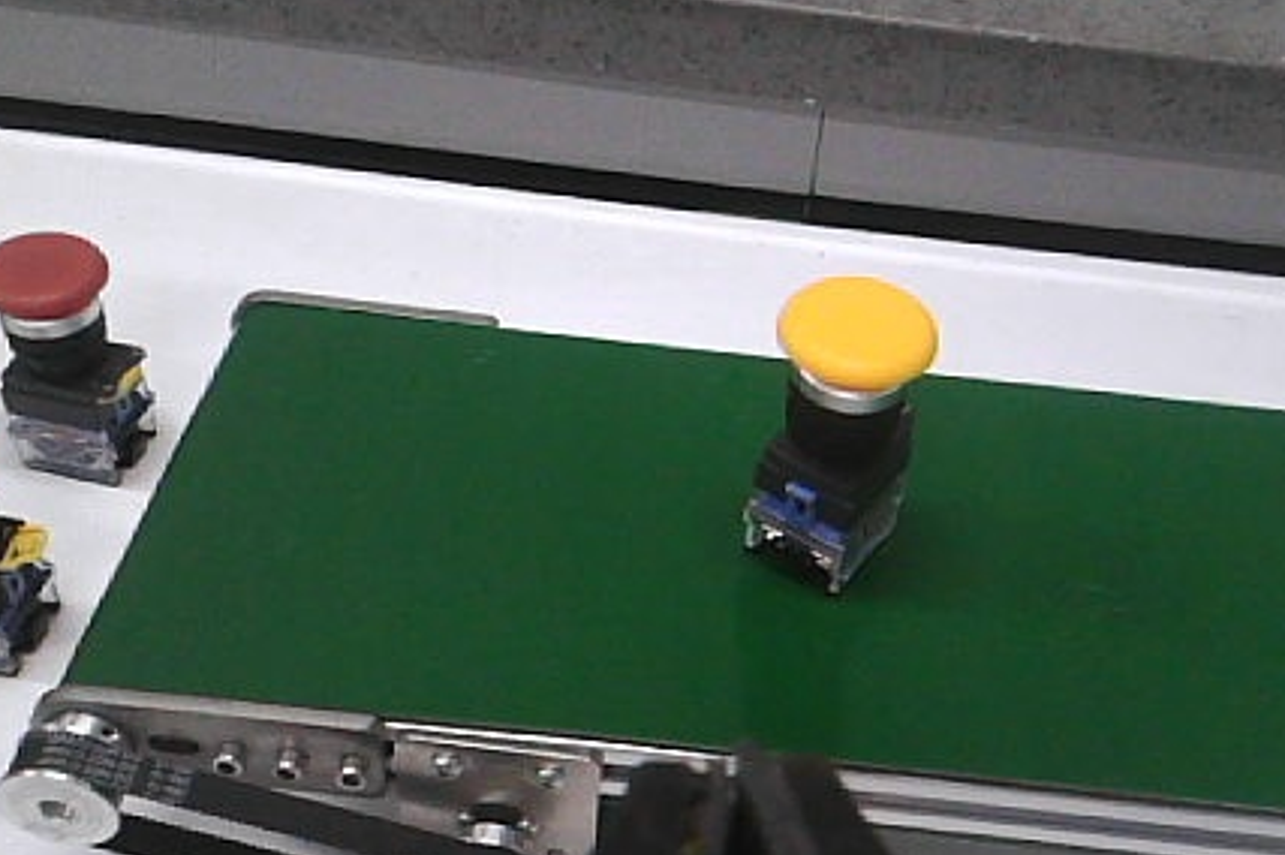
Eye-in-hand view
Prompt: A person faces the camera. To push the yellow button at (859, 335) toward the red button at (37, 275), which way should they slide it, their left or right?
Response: right

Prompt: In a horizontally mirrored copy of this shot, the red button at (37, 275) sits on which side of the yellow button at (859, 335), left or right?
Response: right

